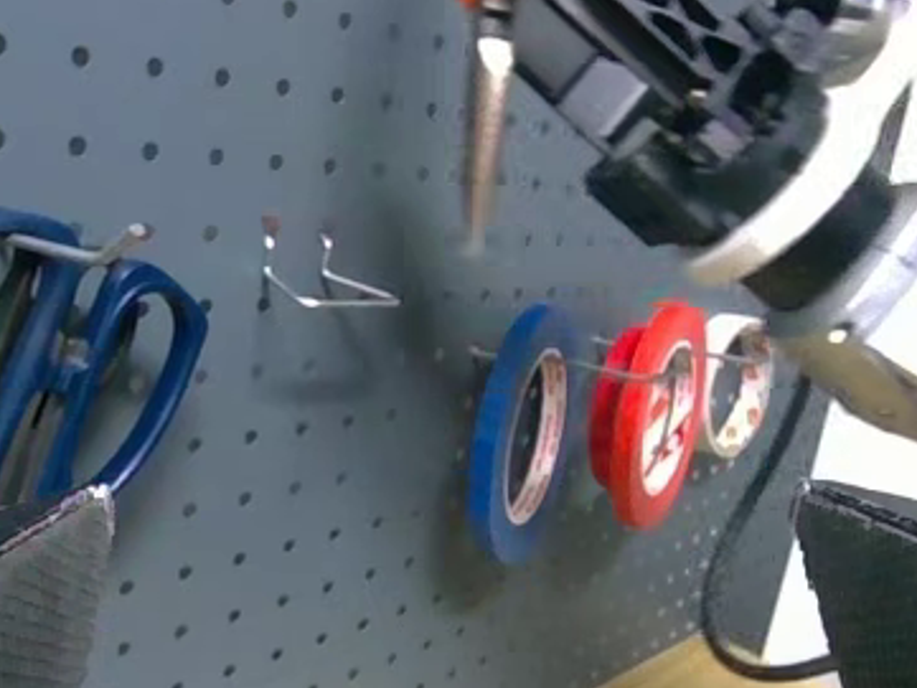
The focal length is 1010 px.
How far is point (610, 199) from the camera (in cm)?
28.7
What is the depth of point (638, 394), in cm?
46.7
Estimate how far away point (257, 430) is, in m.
0.355
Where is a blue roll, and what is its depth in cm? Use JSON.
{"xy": [519, 481], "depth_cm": 44.7}
